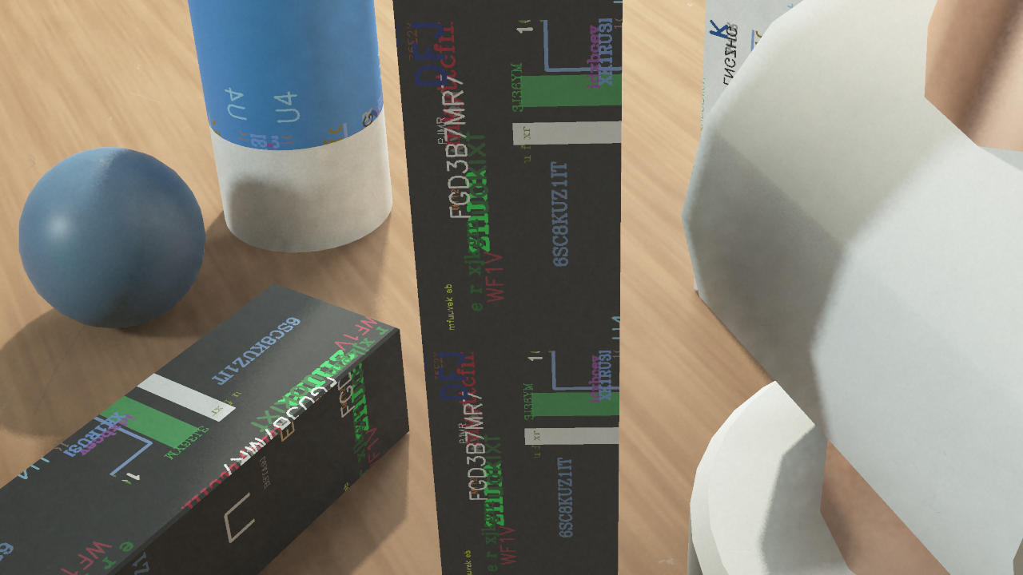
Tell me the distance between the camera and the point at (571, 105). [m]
0.253m
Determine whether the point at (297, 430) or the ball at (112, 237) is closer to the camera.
the point at (297, 430)
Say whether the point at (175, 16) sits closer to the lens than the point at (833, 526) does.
no
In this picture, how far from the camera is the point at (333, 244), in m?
0.506m
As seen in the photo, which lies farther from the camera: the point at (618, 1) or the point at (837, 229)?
the point at (837, 229)
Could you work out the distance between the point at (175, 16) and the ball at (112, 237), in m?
0.264m
